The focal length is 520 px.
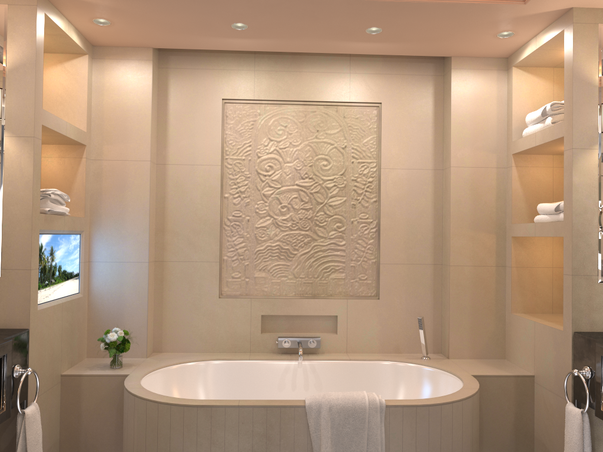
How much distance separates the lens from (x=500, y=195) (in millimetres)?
3392

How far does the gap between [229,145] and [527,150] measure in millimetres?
1884

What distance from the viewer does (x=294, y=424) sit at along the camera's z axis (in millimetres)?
2401

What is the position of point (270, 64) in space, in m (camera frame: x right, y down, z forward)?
(-0.21, -1.08, 3.49)

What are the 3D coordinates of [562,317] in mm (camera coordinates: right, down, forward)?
(1579, 555, 3165)

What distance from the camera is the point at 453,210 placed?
11.1 feet

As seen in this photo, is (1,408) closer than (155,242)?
Yes

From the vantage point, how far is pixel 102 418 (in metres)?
2.88

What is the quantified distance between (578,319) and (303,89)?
214 centimetres

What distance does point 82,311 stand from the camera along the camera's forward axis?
318cm

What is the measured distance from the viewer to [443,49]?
3276 millimetres

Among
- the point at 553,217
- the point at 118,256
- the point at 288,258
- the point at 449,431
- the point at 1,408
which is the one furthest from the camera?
the point at 288,258

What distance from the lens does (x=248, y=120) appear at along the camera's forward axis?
3.50 metres

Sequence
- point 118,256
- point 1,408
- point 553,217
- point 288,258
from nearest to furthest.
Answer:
1. point 1,408
2. point 553,217
3. point 118,256
4. point 288,258

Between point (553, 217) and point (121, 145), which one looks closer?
point (553, 217)

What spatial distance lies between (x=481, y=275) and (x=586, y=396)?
3.39 feet

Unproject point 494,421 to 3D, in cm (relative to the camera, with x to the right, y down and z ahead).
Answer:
(110, 112, 298)

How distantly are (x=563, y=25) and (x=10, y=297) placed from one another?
311cm

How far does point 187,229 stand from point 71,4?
1.46 meters

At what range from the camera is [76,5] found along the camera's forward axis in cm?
270

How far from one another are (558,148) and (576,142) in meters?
0.47

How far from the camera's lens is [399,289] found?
11.5 ft
